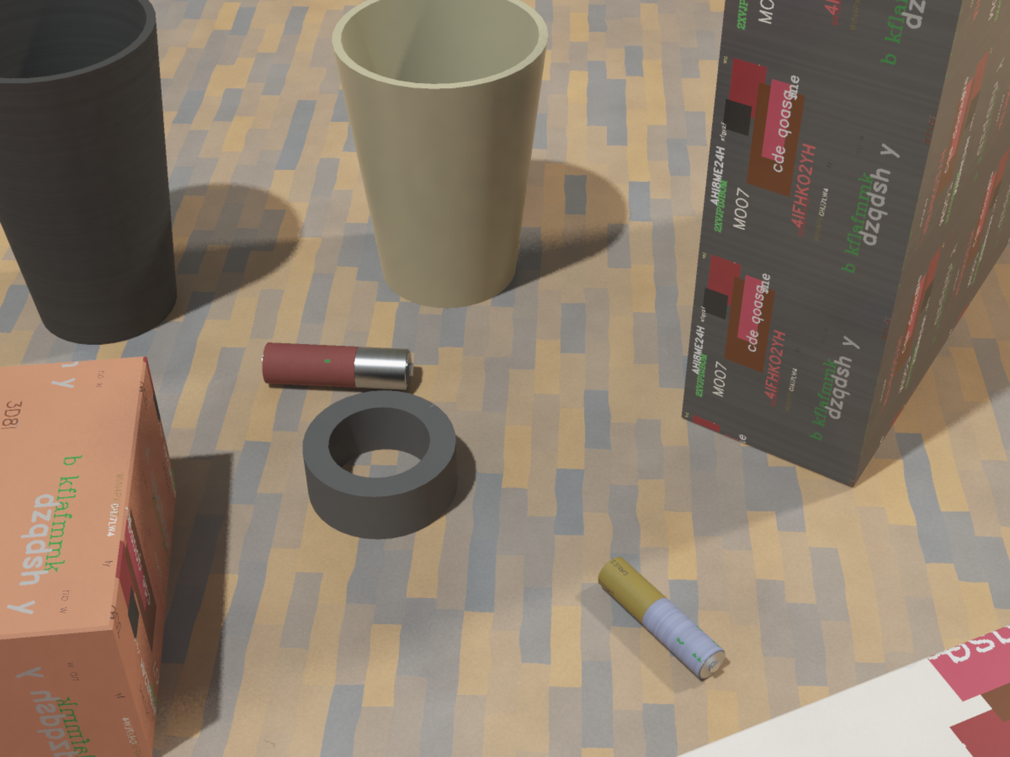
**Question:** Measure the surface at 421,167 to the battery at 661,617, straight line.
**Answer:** 17.4 centimeters

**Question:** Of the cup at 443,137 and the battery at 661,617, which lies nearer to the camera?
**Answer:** the battery

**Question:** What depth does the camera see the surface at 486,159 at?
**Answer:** 48.1 centimeters

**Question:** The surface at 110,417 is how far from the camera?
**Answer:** 39.9 centimeters

